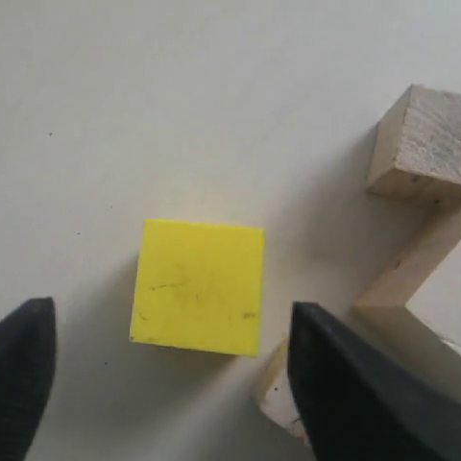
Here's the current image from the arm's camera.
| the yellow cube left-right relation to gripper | right |
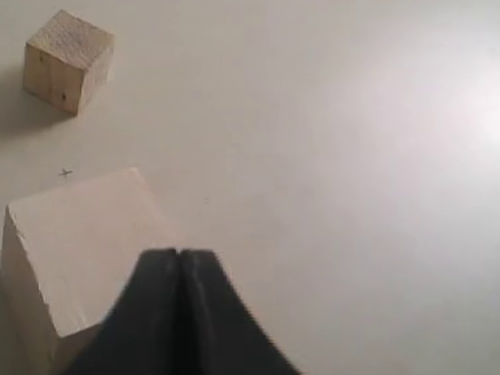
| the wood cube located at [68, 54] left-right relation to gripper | left |
